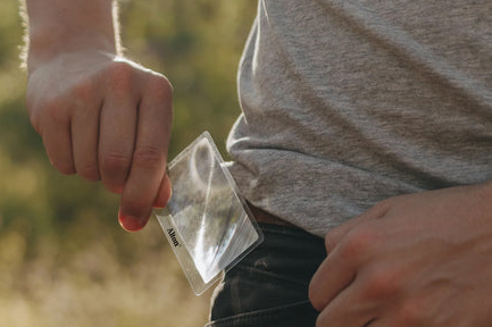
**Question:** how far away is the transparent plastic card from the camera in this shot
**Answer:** 702 millimeters.

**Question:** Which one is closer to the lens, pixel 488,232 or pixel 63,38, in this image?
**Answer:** Pixel 488,232.

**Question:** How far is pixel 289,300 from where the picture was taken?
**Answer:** 670 millimeters.

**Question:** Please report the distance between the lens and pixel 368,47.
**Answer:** 668 millimeters.

